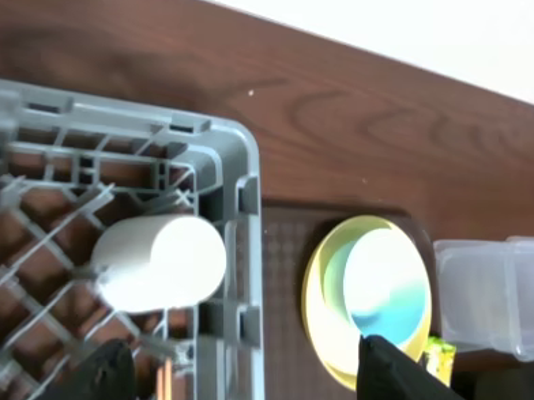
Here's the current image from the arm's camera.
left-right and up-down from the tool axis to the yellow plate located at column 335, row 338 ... 10 cm to the right, then 25 cm down
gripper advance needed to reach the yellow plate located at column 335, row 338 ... 28 cm
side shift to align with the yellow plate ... 10 cm to the right
